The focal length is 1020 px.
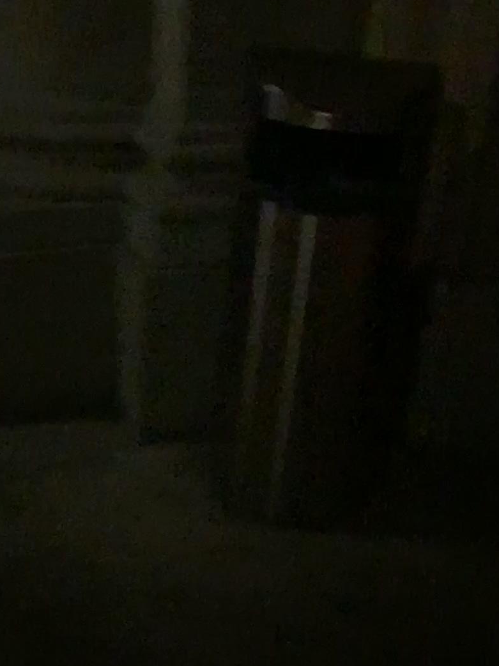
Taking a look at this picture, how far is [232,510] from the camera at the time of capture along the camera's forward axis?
2.40 m

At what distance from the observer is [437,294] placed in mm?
2634

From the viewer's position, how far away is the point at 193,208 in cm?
245

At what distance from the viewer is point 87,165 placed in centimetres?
259

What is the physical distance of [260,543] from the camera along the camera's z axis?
2.35 m

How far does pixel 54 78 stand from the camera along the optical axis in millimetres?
2513

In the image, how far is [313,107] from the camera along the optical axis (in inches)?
79.6

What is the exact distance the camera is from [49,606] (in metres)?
2.09

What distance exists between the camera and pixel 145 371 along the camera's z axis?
8.61 ft
